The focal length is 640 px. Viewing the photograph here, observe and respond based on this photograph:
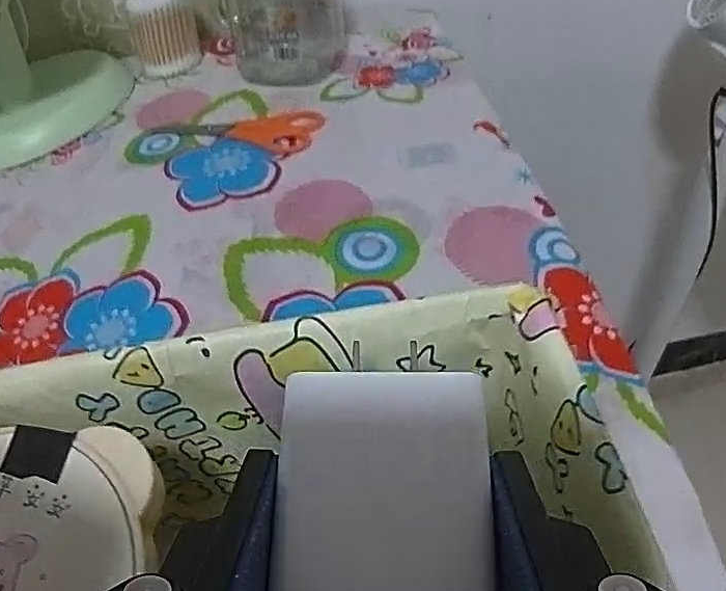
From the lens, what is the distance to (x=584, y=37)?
0.607 m

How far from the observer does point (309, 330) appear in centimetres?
16.0

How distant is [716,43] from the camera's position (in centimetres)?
47.5

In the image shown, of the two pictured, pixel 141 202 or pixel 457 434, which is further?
pixel 141 202

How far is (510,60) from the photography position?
62.0 cm

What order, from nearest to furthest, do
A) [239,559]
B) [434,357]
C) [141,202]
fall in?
[239,559] → [434,357] → [141,202]

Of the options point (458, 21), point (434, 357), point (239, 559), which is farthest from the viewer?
point (458, 21)

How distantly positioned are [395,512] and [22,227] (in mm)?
357

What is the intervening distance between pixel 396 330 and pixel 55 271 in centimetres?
25.3

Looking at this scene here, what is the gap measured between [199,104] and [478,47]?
30.2 cm

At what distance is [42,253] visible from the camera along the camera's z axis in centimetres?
34.8

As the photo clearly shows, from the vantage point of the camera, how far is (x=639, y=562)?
111 mm

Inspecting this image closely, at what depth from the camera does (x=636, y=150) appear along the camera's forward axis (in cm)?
71.4

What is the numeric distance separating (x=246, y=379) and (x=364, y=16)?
18.85 inches

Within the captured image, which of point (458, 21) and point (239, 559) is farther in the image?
point (458, 21)

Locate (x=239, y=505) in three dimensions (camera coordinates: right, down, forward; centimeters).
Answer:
(-2.0, 3.4, 9.9)

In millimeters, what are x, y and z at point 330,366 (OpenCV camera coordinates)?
(-8, 18, 165)

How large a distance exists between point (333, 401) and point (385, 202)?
0.243 meters

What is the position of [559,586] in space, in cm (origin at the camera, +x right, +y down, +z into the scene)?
(2.6, 3.9, 7.7)

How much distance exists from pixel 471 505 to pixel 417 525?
10 mm

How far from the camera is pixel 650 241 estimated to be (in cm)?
82.4

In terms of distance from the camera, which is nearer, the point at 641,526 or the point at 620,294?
the point at 641,526

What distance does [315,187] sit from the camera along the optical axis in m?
0.365
